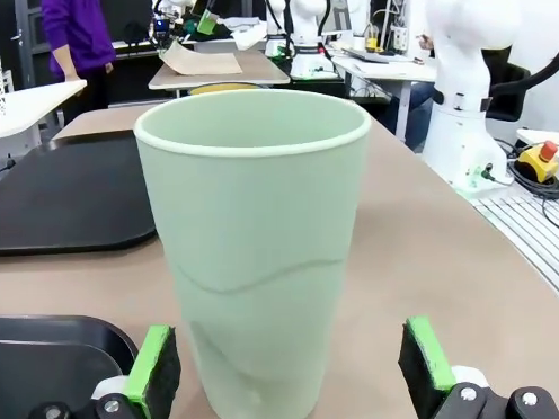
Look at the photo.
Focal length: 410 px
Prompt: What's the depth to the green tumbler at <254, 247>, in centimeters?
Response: Roughly 12.5 cm

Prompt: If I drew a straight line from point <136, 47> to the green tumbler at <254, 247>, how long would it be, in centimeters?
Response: Roughly 409.5 cm

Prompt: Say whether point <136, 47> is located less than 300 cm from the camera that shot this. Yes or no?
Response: No

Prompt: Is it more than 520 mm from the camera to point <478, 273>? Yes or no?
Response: No

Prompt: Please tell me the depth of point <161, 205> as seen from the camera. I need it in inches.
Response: Roughly 5.1 in

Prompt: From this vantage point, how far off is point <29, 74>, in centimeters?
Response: Roughly 388.0 cm

